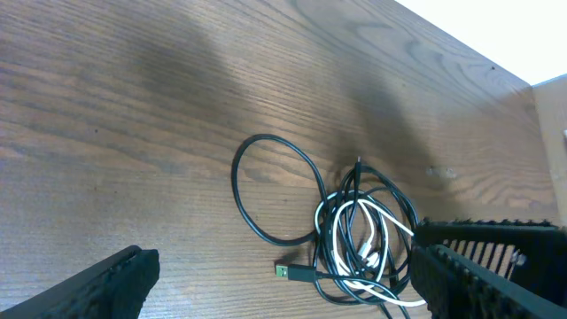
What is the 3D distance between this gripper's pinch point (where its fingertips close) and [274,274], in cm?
20.3

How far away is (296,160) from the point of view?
12.78 inches

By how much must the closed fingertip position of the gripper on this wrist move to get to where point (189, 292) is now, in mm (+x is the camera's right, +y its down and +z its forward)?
(-80, 77, 144)

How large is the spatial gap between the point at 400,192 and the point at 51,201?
382 millimetres

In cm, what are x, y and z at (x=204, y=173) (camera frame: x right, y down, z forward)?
(-7.5, 1.2, 26.7)

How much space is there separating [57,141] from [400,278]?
39.6 cm

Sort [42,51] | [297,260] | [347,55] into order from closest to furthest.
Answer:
[42,51]
[297,260]
[347,55]

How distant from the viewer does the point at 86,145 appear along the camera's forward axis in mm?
223

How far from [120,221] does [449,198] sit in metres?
0.468

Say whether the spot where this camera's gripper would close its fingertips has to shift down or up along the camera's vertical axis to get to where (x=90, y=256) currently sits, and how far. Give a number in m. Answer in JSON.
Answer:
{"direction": "down", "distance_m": 0.037}

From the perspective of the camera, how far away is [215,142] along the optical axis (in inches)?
10.97

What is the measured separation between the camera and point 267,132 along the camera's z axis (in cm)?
31.2

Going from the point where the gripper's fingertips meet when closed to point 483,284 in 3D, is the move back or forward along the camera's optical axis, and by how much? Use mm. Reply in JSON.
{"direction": "back", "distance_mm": 29}

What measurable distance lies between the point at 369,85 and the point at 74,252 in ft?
1.287

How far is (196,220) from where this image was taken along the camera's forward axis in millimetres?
254

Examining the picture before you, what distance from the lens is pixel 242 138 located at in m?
0.295

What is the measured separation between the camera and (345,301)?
316mm

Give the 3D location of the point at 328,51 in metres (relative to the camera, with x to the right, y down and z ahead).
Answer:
(0.058, -0.147, 0.389)

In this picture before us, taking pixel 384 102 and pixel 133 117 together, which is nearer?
pixel 133 117

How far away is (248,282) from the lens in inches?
10.53

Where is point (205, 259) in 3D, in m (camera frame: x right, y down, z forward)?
(-0.071, 0.087, 0.252)

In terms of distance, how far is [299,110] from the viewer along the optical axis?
34.2 cm

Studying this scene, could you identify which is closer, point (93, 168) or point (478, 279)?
point (478, 279)

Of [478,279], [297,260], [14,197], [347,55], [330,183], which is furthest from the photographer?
[347,55]

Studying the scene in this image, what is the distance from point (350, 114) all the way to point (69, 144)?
0.307m

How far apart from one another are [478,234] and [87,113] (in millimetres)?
291

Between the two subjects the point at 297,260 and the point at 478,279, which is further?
the point at 297,260
